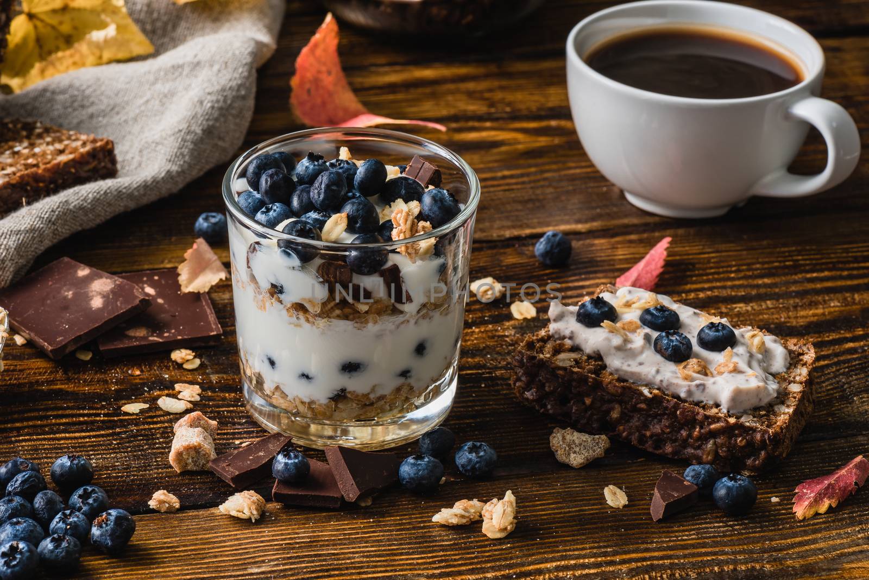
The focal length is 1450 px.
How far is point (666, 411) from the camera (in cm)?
48.6
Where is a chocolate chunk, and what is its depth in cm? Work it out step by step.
Location: (163, 317)
Edges: (99, 338), (211, 304)
Span in pixels = sqrt((211 - 99)^2 + (338 - 304)^2) = 117 px
Real span: about 4.4 cm
Depth = focal length * real span / span in pixels = 1450 * 4.4 / 117 = 54.5 cm
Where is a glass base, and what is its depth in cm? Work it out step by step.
Location: (361, 427)
Edges: (257, 422), (448, 413)
Span in pixels = sqrt((448 - 257)^2 + (422 - 413)^2) = 191 px
Real span: about 6.5 cm
Depth = focal length * real span / span in pixels = 1450 * 6.5 / 191 = 49.3 cm
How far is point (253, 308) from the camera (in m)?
0.475
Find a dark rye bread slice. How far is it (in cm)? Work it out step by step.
Location: (664, 411)
Edges: (512, 380), (799, 430)
Span in pixels = sqrt((799 - 512)^2 + (430 - 380)^2) = 291 px
Real span: about 9.8 cm
Depth = focal length * real span / span in pixels = 1450 * 9.8 / 291 = 48.8 cm
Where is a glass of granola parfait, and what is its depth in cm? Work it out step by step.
Location: (348, 281)
Edges: (348, 443), (351, 130)
Span in pixels = sqrt((351 - 348)^2 + (443 - 130)^2) = 313 px
Real span: about 10.1 cm
Depth = focal length * real span / span in pixels = 1450 * 10.1 / 313 = 46.8 cm
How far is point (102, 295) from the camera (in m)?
0.545
